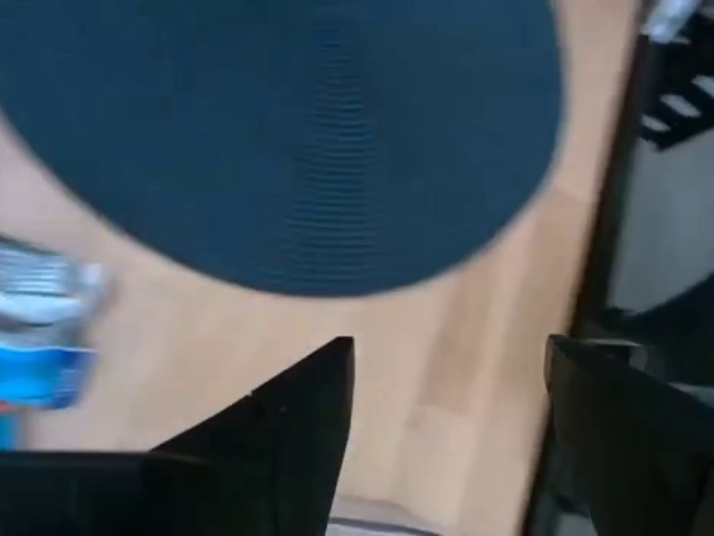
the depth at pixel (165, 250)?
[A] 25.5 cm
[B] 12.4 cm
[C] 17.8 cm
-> A
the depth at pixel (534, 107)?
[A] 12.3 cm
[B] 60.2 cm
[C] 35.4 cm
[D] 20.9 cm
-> C
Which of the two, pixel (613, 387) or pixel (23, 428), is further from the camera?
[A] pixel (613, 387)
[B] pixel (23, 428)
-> B
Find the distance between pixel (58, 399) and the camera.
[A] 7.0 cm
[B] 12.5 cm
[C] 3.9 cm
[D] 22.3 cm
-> D
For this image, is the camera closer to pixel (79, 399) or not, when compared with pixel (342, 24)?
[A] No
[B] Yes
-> B
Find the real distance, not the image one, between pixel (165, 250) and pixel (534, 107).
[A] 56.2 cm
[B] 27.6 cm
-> B
